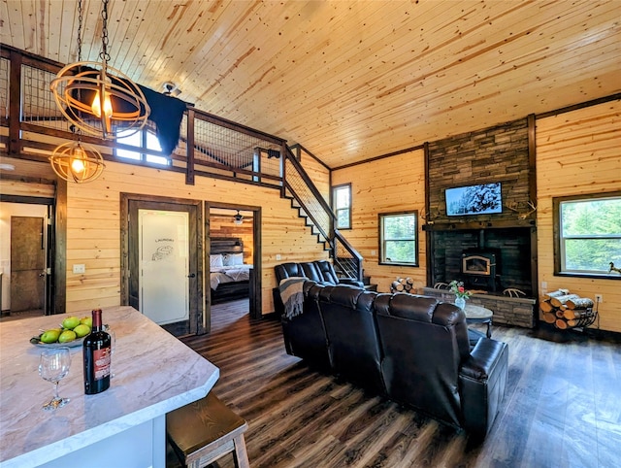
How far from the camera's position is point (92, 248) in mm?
3678

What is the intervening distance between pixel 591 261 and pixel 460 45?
387 centimetres

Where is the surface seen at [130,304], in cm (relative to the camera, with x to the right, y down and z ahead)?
(-259, 101, 402)

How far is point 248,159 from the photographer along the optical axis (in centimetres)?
816

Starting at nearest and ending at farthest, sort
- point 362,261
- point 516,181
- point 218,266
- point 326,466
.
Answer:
point 326,466, point 516,181, point 362,261, point 218,266

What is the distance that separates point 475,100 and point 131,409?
577cm

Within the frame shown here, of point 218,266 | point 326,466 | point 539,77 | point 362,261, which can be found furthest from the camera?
point 218,266

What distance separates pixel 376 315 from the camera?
2389 mm

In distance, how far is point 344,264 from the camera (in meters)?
7.12

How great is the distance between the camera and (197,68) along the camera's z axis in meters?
4.28

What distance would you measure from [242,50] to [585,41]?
437cm

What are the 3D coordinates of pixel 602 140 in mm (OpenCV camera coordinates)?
(4430, -1423, 4238)

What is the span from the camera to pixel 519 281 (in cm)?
507

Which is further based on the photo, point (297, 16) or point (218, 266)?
point (218, 266)

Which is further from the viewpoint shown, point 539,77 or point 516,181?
point 516,181

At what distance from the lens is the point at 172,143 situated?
14.1 ft

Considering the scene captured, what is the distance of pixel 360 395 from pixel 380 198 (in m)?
4.98

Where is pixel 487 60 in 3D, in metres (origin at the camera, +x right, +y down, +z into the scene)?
(2.46, -2.40, 3.87)

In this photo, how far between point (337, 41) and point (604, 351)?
17.7ft

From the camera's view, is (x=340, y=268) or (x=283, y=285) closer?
(x=283, y=285)

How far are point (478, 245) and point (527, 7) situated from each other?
12.3 ft

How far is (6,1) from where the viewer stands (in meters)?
2.93

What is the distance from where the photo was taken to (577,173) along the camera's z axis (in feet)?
14.5
